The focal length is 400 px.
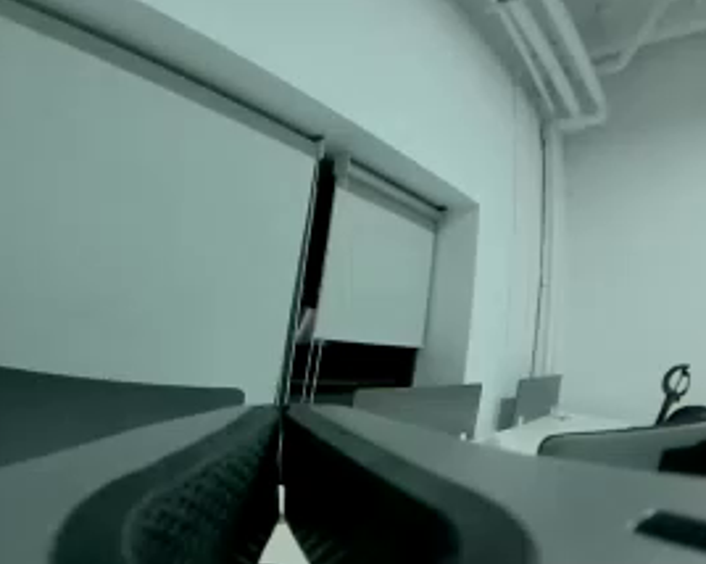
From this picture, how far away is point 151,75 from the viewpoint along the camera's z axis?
2.529 ft

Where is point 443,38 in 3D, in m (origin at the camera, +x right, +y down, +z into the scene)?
(0.428, -1.016, 1.509)

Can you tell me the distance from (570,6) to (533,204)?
1.35m

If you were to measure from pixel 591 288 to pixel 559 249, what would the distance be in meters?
0.32

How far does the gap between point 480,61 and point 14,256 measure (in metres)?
2.04

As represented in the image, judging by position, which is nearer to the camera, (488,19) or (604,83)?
(488,19)

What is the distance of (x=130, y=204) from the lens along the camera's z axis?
775 mm

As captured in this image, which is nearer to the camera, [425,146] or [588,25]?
[425,146]

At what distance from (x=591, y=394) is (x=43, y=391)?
106.59 inches

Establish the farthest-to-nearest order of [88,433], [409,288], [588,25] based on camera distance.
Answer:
[588,25] → [409,288] → [88,433]

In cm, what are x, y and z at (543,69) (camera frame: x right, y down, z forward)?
(115.7, -116.7, 205.3)

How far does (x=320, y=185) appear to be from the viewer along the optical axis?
128.2cm

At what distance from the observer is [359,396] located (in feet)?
3.54

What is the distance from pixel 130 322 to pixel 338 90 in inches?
32.43

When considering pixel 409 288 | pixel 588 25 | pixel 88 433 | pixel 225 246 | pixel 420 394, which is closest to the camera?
pixel 88 433

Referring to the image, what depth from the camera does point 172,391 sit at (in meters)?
0.71

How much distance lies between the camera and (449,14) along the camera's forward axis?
1.56 meters

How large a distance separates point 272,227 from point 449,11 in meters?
1.35

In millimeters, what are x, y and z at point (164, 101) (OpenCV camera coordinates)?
(-442, -425, 804)

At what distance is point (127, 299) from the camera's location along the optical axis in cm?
79.2

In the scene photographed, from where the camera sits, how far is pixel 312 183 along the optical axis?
3.845 feet

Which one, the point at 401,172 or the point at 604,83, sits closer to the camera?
the point at 401,172

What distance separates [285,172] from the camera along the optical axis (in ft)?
3.59
